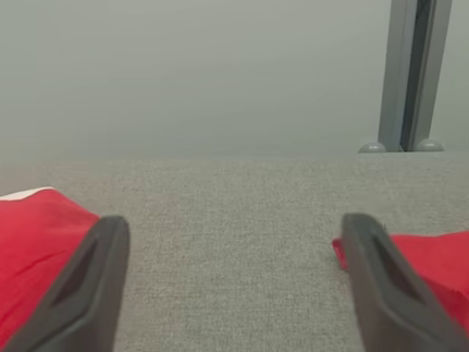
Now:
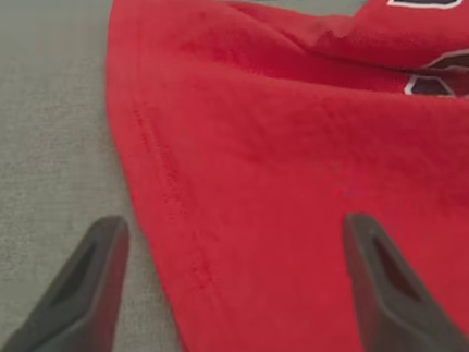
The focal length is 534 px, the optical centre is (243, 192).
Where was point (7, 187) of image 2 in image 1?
[220, 292]
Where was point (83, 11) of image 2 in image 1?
[256, 157]
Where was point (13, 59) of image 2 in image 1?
[210, 194]
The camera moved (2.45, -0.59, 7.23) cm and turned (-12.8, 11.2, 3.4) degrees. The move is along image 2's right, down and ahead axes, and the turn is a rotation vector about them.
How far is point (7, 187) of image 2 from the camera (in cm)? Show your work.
Same point in image 1: (220, 292)
Lens distortion: small
With the camera's turn undone = (220, 292) rotated by (12.8, -11.2, -3.4) degrees = (117, 177)
Parallax in x = 117 - 7 = 110 px
Pixels from centre = 117 - 243 = -126 px
Depth = (focal length * move right - pixels from centre * move ahead) / parallax = (534 * 2.45 - (-126) * 7.23) / 110 = (1308.3 - (-910.98)) / 110 = 2219.28 / 110 = 20.2 cm
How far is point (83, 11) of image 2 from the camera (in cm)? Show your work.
Same point in image 1: (256, 157)
Lens distortion: small
With the camera's turn undone = (256, 157) rotated by (12.8, -11.2, -3.4) degrees = (143, 34)
Parallax in x = 143 - 83 = 60 px
Pixels from centre = 143 - 243 = -100 px
Depth = (focal length * move right - pixels from centre * move ahead) / parallax = (534 * 2.45 - (-100) * 7.23) / 60 = (1308.3 - (-723)) / 60 = 2031.3 / 60 = 33.9 cm
